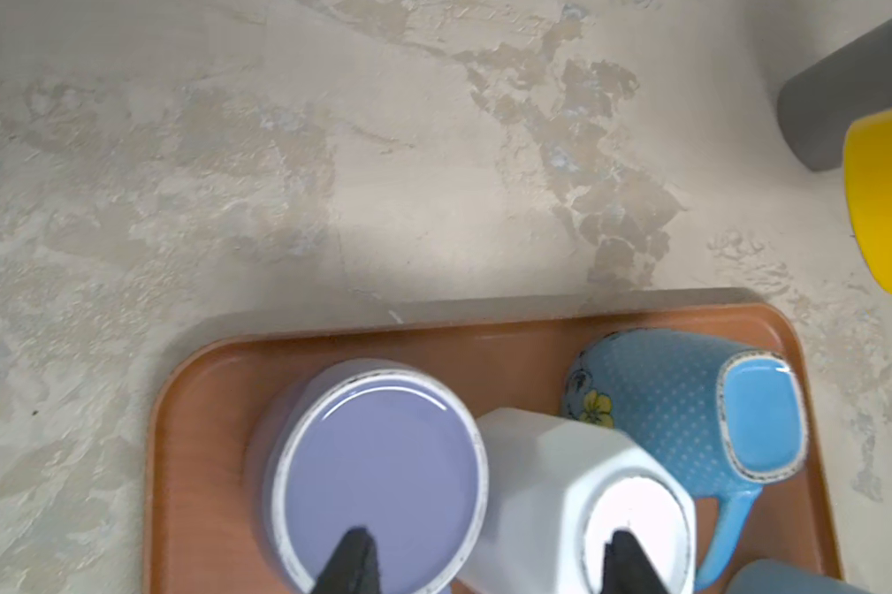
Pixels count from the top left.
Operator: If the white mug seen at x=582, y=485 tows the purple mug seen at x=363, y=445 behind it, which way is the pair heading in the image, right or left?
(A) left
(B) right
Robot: (B)
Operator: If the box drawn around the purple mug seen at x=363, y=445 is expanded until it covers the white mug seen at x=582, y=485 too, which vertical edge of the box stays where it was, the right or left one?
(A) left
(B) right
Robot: (A)
